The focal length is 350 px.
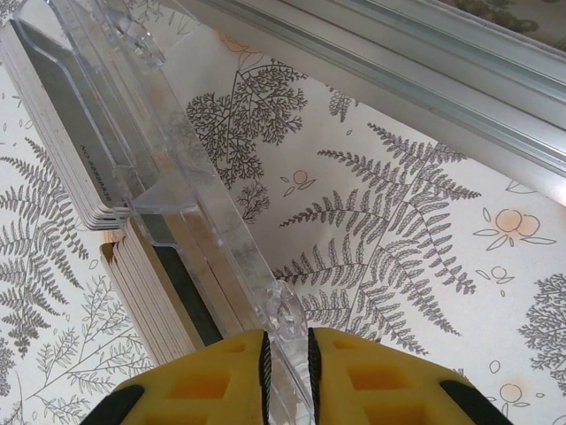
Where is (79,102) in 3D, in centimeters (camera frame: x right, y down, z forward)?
(-8.3, -4.4, 13.7)

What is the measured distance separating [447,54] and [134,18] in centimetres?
17.6

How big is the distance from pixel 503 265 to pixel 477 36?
10.5 cm

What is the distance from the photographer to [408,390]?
0.06 meters

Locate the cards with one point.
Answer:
(62, 169)

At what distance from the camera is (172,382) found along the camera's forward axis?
6.4cm

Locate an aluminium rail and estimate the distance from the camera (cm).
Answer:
(398,72), 16.4 cm

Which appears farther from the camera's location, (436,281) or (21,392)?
(21,392)

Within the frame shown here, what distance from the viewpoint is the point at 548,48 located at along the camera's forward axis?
0.497ft

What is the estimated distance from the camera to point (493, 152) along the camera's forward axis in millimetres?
155

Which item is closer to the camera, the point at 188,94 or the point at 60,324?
the point at 188,94

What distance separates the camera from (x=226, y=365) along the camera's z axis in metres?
0.07

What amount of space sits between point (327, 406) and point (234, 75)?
0.17 metres

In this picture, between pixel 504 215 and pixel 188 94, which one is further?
pixel 188 94

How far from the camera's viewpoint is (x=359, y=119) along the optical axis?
17.2 centimetres

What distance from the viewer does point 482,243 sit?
16.0 cm

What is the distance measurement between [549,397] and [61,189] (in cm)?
29.9

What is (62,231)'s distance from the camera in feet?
0.76

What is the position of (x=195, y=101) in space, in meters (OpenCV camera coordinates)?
(-0.051, -0.063, 0.196)
